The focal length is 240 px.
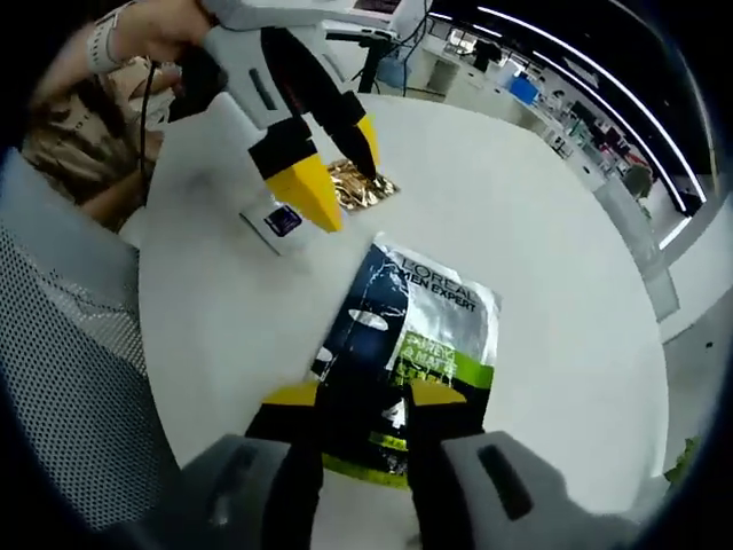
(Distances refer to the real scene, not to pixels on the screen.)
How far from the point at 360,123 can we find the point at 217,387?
18.3 centimetres

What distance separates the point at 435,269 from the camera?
0.178 metres

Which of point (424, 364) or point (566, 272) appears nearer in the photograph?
point (424, 364)

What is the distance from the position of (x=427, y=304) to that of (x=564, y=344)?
0.546 ft

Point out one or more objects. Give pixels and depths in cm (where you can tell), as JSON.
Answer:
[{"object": "pouch", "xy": [419, 321], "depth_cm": 15.3}, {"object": "clear sachet", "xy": [275, 224]}, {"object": "gold sachet", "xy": [368, 186], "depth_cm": 21.0}]

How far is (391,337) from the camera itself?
14.3 centimetres

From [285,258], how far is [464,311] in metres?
0.131

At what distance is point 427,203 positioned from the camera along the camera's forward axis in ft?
0.713

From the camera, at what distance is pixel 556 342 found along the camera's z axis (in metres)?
0.173

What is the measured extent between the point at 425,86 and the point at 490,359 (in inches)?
148.25

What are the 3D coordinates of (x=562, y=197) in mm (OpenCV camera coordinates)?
(428, -167, 370)

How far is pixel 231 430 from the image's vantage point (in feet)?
0.314

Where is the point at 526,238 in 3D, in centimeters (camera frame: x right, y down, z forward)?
(19.1, -4.3, 23.7)

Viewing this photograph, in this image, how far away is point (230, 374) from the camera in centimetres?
11.2

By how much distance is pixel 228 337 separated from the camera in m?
0.121

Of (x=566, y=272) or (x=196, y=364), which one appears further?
(x=566, y=272)

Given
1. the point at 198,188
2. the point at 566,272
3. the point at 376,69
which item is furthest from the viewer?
the point at 376,69

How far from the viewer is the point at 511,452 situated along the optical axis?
0.044 metres
